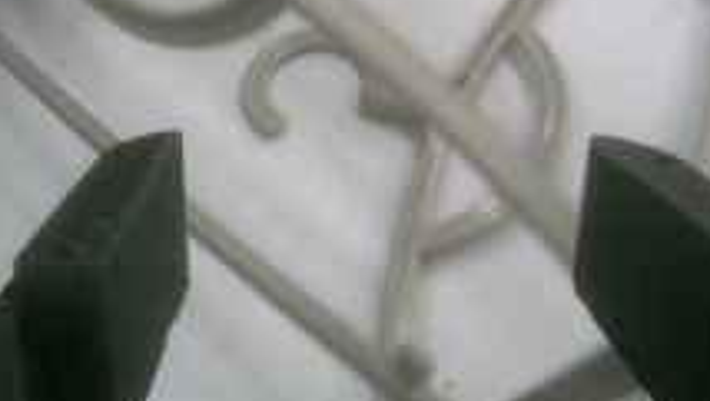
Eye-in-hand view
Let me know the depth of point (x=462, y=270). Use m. 0.259 m.
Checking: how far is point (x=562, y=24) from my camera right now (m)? 0.315 m.
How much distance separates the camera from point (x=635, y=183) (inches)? 3.5 in.
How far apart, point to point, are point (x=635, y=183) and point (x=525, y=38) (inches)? 8.8 in.
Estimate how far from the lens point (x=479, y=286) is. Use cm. 25.6 cm.
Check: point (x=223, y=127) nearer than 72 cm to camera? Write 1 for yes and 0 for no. 1
